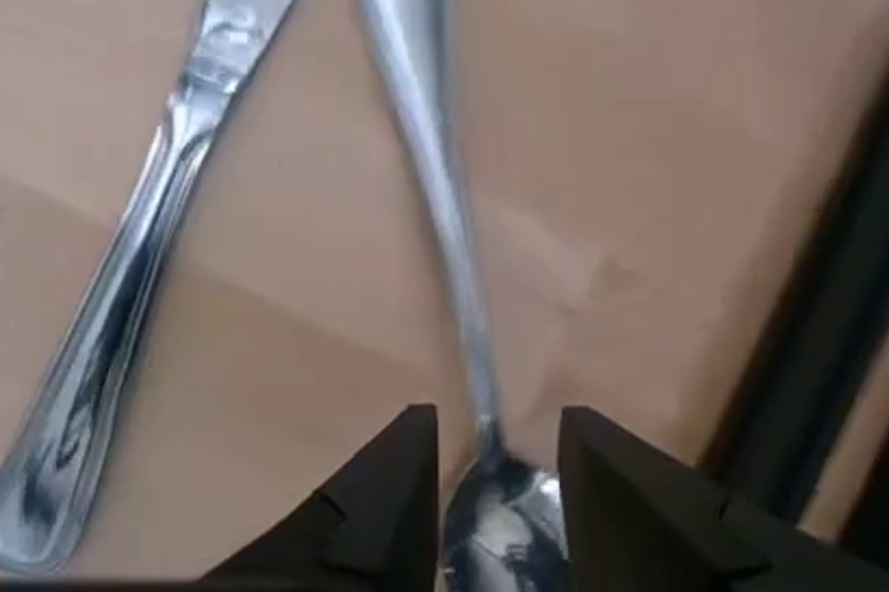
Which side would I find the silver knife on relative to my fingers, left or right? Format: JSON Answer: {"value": "left"}
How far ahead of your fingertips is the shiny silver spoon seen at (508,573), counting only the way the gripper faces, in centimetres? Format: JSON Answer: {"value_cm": 4.6}
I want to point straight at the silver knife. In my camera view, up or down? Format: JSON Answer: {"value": "down"}
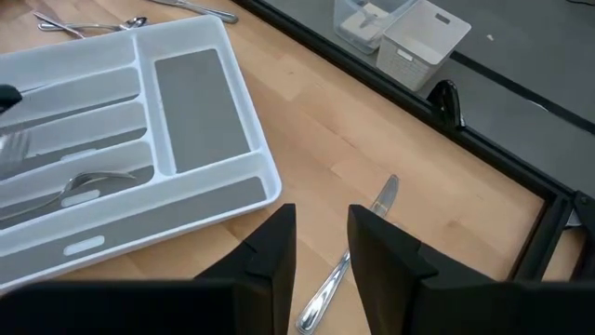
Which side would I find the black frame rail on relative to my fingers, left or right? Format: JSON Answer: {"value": "right"}
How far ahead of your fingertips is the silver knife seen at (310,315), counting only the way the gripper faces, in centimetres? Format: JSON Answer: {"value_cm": 14.6}
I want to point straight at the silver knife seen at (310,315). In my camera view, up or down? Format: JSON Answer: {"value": "down"}
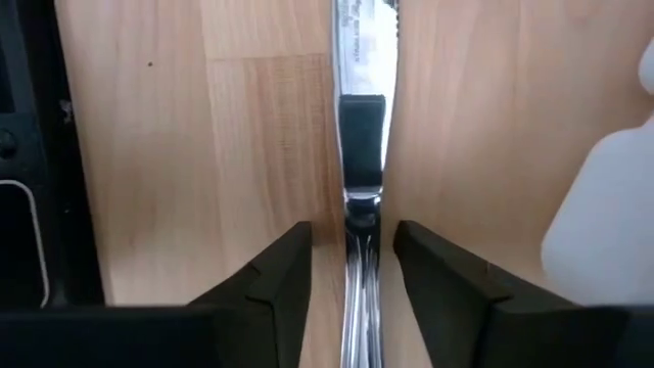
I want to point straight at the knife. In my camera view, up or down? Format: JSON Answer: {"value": "up"}
